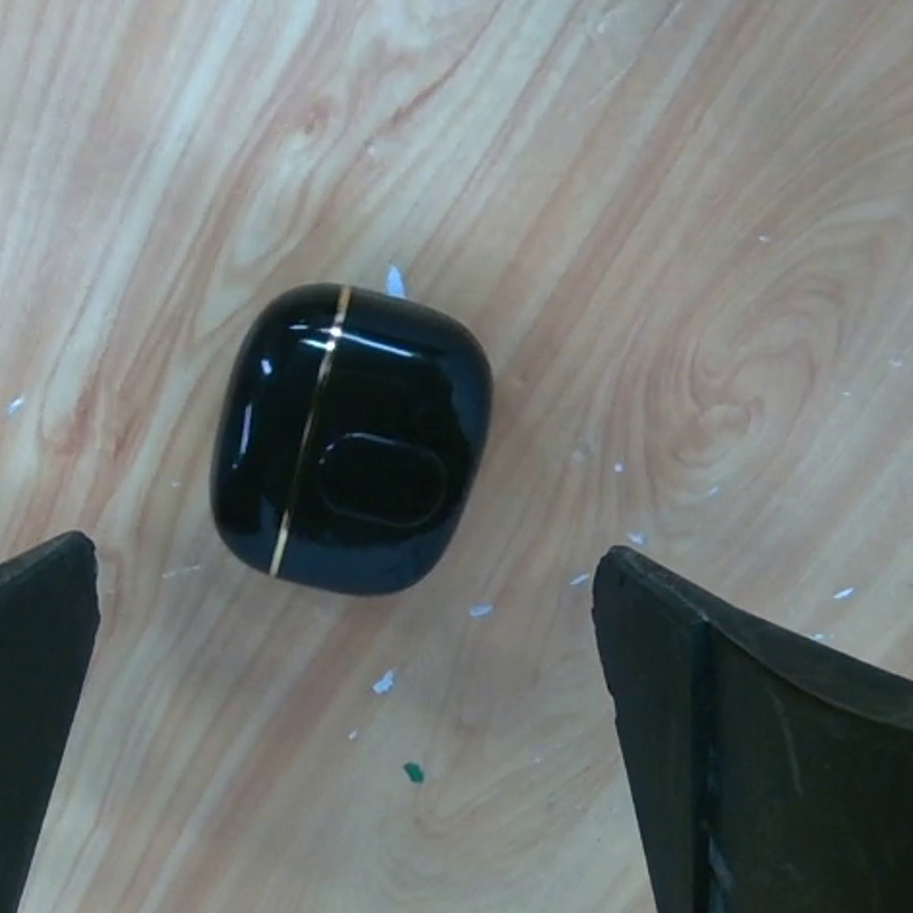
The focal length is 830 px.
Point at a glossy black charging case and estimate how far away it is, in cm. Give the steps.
Position in the image: (358, 395)
Edges: (313, 587), (386, 296)
Apparent span = sqrt((386 - 313)^2 + (587 - 296)^2) = 300 px
Real span ≈ 5.2 cm
Depth = focal length * real span / apparent span = 830 * 5.2 / 300 = 14.4 cm
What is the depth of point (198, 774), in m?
0.187
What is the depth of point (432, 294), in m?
0.149
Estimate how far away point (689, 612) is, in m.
0.106
